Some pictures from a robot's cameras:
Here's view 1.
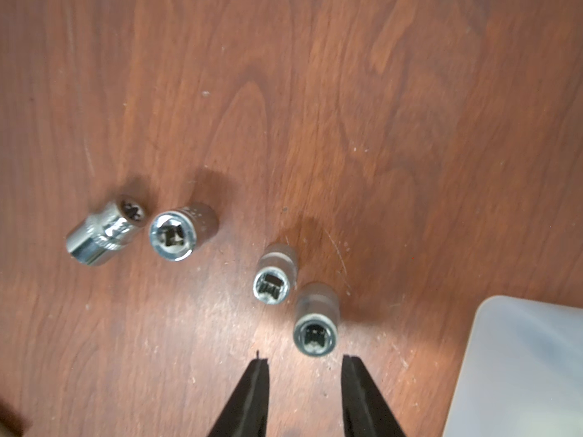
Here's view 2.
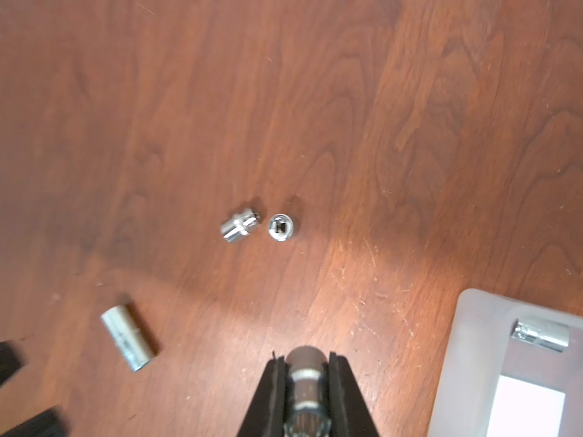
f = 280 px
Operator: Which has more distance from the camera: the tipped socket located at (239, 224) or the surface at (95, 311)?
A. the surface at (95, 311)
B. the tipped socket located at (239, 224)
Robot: A
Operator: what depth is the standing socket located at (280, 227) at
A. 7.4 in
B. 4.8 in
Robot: A
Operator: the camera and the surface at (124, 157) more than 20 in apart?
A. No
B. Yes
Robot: A
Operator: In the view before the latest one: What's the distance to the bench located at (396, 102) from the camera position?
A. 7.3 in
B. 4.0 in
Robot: B
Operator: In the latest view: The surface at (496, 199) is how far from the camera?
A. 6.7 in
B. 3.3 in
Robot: A
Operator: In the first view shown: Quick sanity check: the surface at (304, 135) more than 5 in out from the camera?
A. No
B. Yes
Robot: A
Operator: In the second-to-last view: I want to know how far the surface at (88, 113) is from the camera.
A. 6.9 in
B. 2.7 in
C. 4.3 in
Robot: C
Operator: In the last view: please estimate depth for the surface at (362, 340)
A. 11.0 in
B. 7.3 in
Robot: B
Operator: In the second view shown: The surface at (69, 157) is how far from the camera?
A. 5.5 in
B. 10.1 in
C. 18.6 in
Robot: B
